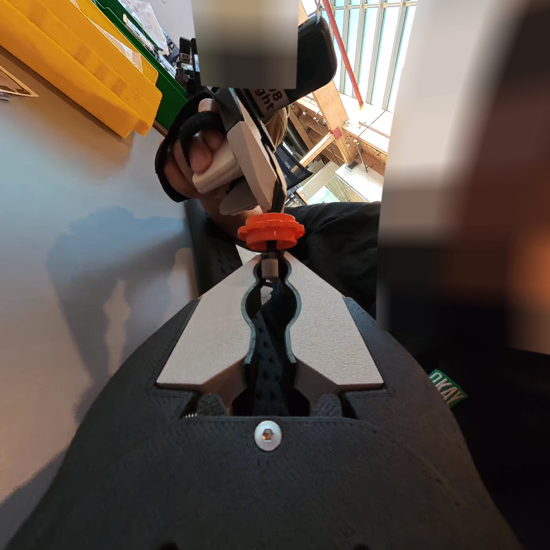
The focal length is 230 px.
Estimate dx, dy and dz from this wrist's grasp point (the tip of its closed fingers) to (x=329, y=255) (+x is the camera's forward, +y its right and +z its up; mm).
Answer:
(222, 89, 17)

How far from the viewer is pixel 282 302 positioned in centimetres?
37.4

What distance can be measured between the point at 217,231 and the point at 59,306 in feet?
0.89

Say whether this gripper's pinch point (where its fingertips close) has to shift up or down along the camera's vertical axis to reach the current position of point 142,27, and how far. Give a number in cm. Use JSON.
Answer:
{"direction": "up", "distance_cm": 126.7}

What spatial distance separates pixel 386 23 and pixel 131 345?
23.345 ft

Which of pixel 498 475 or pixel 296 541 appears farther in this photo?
pixel 498 475

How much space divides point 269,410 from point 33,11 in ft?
1.74

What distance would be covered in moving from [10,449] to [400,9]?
6567 mm

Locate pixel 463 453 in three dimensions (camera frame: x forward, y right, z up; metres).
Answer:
(0.050, 0.041, -0.039)

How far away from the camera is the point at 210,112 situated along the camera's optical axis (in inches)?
6.44

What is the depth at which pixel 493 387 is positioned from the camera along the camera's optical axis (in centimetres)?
22.9

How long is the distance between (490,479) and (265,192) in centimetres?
32.0

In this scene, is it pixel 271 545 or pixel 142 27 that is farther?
pixel 142 27

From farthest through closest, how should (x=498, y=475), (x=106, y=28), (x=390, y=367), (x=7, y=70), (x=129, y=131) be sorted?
(x=106, y=28) > (x=129, y=131) > (x=7, y=70) > (x=498, y=475) > (x=390, y=367)

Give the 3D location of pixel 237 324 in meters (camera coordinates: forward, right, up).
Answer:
(0.083, -0.014, -0.018)

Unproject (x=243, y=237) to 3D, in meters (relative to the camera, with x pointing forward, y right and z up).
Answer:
(0.134, -0.019, 0.022)

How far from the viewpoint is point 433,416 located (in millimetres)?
57

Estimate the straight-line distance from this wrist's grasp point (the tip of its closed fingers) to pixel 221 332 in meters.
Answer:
0.08

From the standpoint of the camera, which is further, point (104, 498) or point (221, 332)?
point (221, 332)

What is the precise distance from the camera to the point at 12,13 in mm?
273

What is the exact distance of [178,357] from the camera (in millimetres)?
72

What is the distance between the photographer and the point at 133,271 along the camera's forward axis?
22.6 centimetres

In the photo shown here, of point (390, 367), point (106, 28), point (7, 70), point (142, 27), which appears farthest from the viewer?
point (142, 27)

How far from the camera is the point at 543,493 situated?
0.19 meters

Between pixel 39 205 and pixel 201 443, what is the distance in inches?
9.75

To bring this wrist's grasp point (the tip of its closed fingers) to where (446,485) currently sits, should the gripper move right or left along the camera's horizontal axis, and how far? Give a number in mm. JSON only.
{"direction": "right", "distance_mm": 33}

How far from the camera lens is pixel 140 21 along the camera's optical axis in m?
1.12
